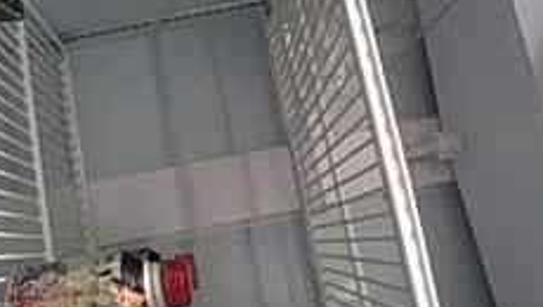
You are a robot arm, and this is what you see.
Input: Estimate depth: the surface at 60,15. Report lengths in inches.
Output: 23.4 in.
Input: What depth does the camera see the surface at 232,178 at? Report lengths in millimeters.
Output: 653 mm.
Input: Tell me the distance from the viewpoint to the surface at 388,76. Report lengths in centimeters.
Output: 70.6 cm.
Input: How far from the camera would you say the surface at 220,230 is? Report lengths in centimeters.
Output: 65.8 cm.
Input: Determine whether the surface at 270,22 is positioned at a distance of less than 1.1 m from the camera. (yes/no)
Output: Yes.
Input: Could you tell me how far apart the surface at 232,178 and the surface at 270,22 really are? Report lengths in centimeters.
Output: 21.2 cm.
